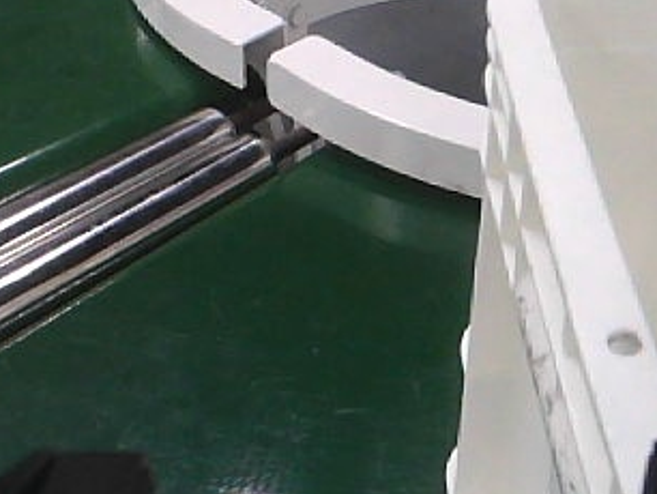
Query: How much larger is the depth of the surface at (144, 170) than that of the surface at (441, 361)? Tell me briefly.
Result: Something like 117 millimetres.
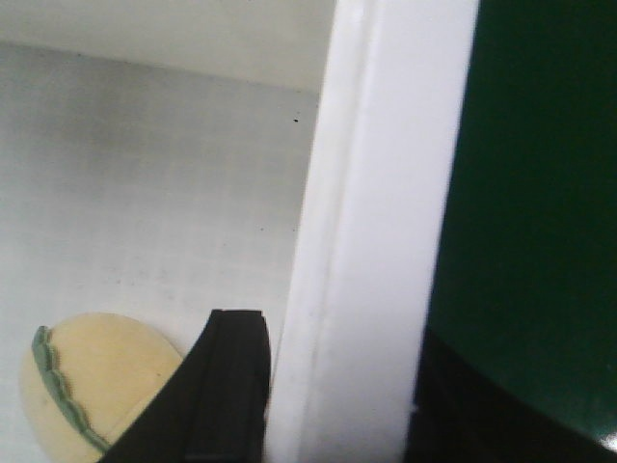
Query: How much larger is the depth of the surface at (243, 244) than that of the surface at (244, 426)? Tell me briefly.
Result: Something like 207 millimetres.
